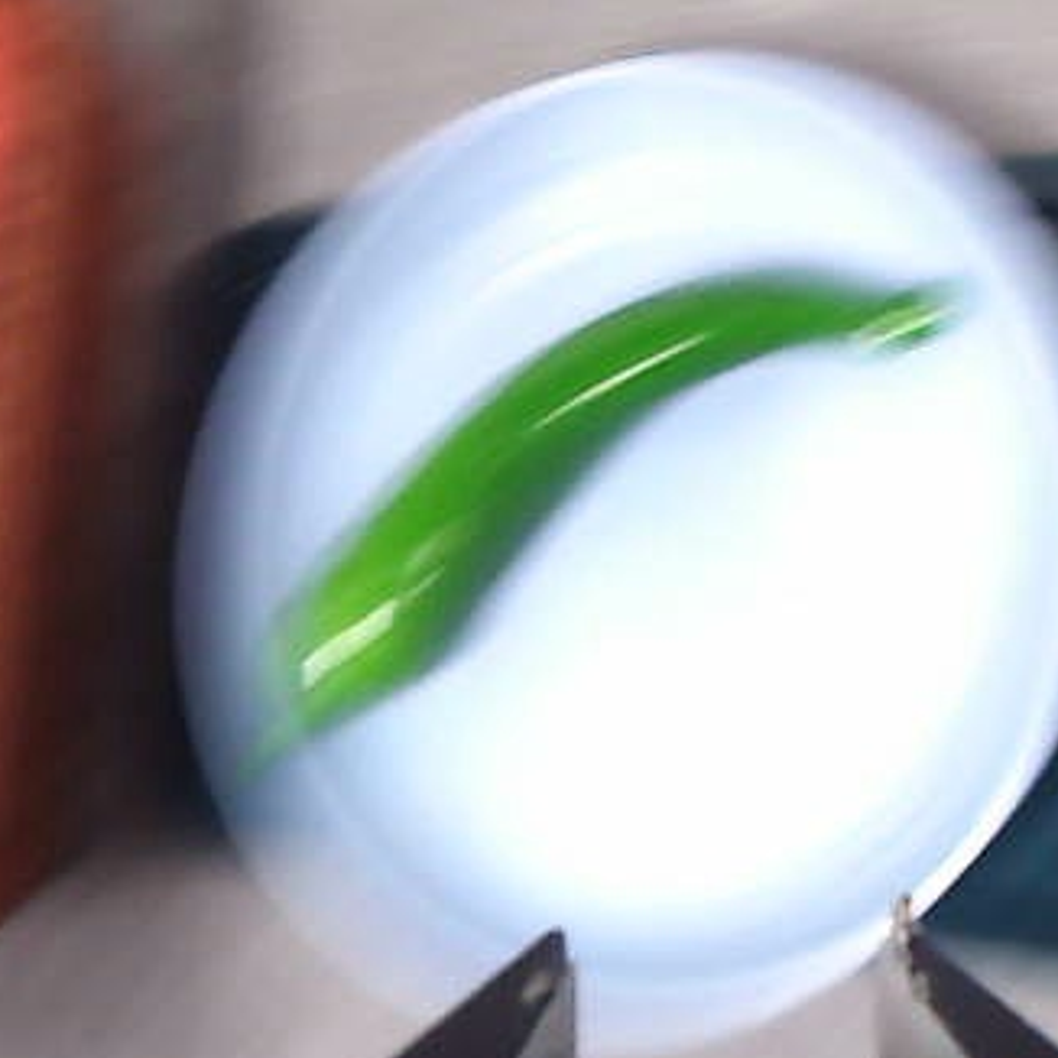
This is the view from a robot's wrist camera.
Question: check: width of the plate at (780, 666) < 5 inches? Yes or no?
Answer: no

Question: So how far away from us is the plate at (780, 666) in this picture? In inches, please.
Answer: The depth is 11.9 inches.

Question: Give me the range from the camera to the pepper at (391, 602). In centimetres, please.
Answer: It's roughly 31.4 centimetres from the lens.

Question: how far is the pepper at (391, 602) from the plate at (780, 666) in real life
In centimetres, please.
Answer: I'd say 8.5 centimetres.

